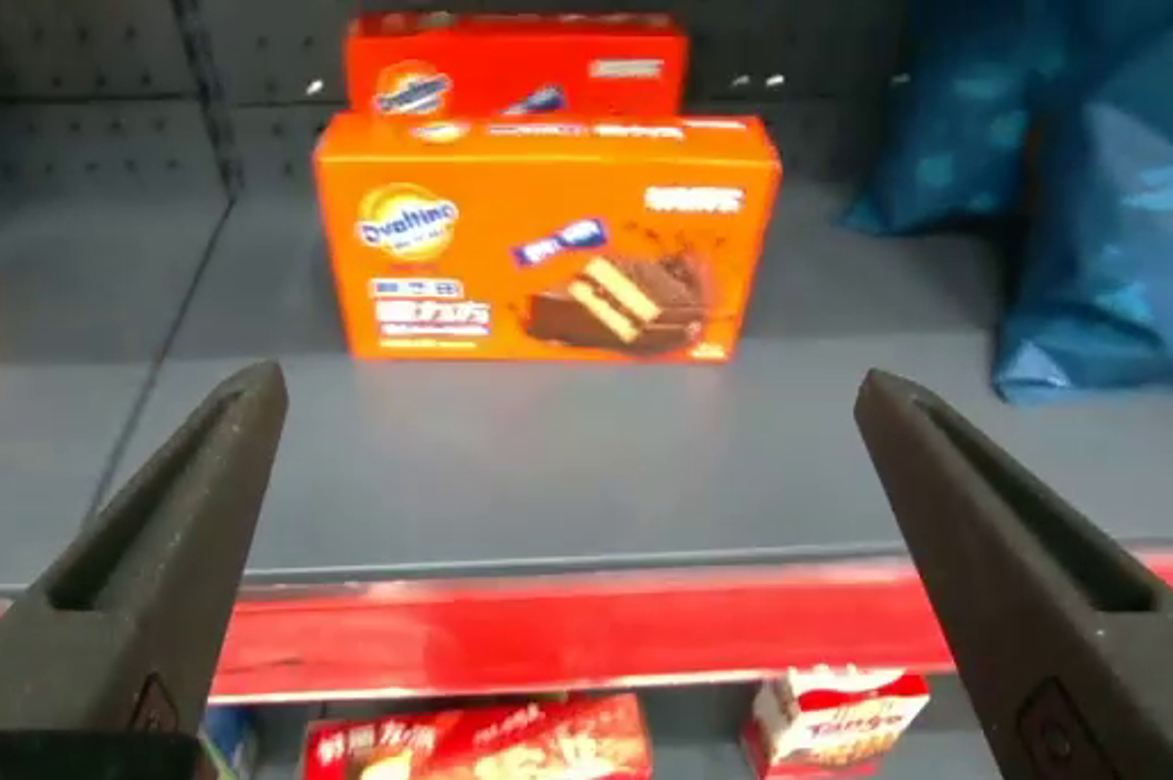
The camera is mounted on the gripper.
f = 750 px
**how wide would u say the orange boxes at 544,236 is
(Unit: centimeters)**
10.2 cm

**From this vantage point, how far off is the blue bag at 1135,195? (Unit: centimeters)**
30.3 cm

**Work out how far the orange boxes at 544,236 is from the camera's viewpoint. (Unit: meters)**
0.299 m

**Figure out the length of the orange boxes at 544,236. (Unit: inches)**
6.8 in

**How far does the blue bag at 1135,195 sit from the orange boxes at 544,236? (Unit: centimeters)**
24.0 cm

